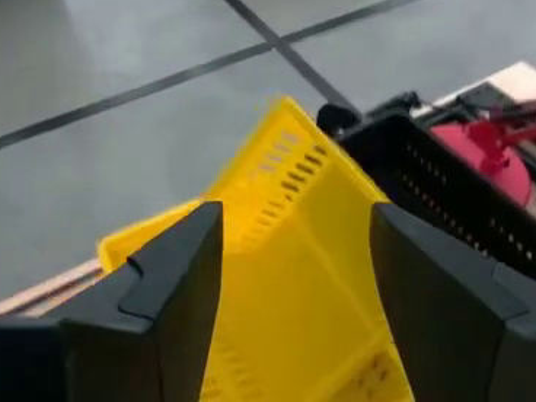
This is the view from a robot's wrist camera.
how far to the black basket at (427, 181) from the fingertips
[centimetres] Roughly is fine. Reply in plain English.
25 centimetres in a straight line.
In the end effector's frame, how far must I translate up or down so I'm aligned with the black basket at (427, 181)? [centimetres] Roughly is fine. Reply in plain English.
Go 8 centimetres down.
